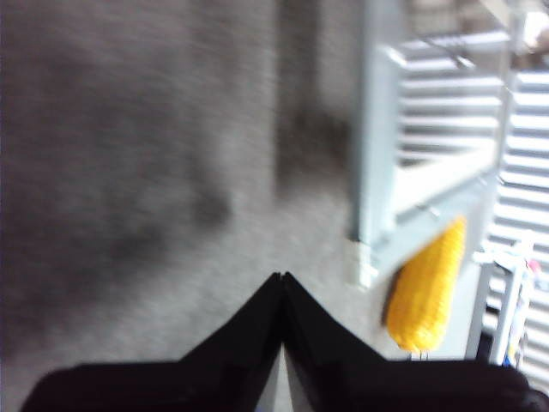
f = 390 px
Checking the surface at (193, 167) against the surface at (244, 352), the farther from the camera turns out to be the surface at (193, 167).
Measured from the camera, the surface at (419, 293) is 0.296 m away.
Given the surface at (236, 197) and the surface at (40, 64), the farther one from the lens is the surface at (236, 197).
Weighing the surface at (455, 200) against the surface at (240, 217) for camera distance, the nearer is the surface at (240, 217).
